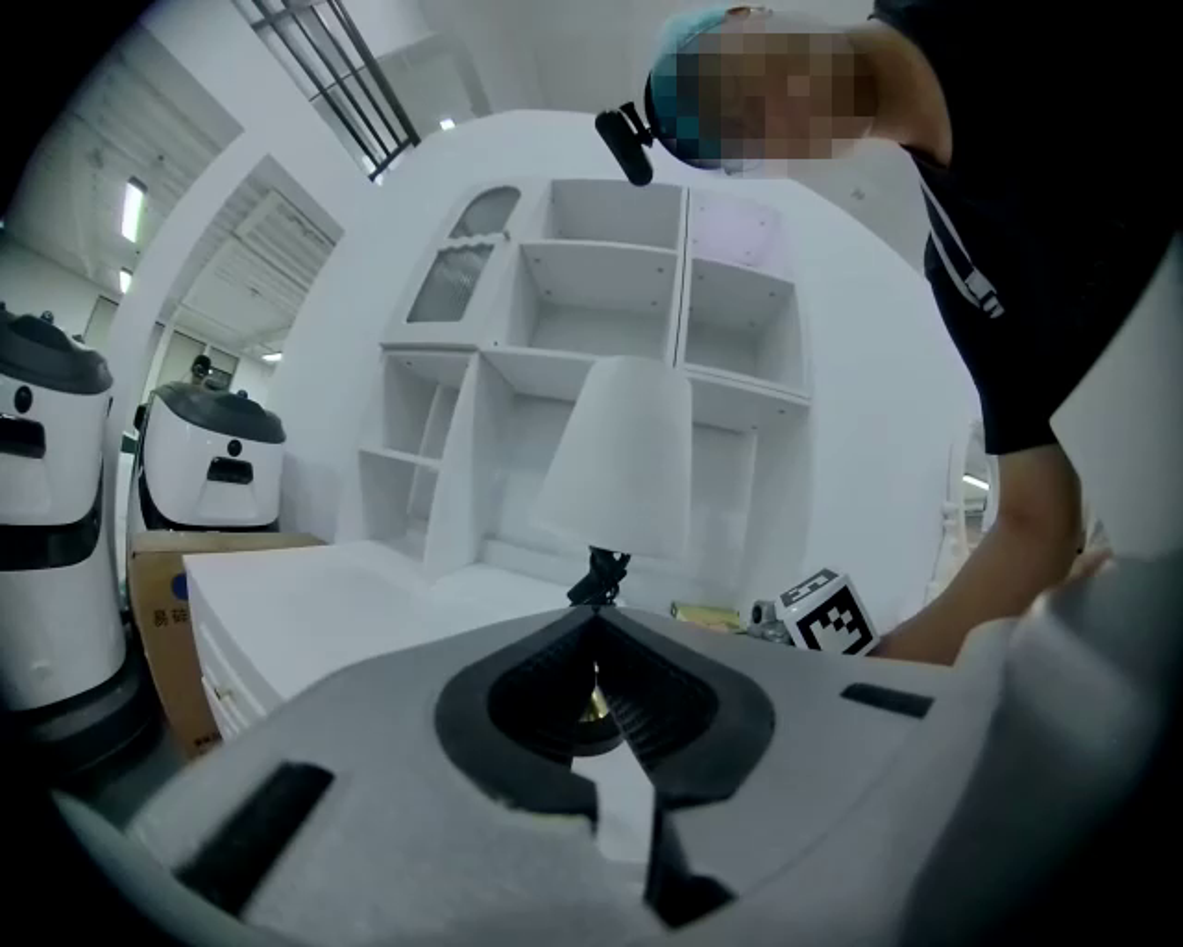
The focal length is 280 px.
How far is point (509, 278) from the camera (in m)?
0.570
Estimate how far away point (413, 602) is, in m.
0.415
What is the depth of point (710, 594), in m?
0.661
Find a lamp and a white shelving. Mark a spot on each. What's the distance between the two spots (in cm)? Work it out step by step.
Lamp: pixel (620, 465), depth ≈ 21.4 cm
White shelving: pixel (592, 278), depth ≈ 65.2 cm
Gap across the image ≈ 50.2 cm
Depth gap = 65.2 - 21.4 = 43.8 cm
Total distance = √(gap across the image² + depth gap²) = √(50.2² + 43.8²) = 66.6 cm
